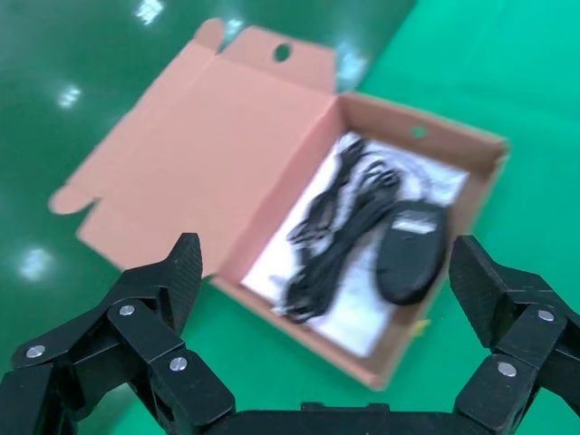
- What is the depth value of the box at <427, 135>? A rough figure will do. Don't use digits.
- Three hundred eighty-eight millimetres
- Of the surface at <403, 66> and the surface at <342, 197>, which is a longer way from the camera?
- The surface at <403, 66>
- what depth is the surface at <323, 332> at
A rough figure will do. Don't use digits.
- Three hundred sixty-four millimetres
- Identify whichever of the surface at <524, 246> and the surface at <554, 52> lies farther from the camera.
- The surface at <554, 52>
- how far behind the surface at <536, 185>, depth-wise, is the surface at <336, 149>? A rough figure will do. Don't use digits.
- Seventy-seven millimetres
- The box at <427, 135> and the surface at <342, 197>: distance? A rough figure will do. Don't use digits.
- One hundred five millimetres
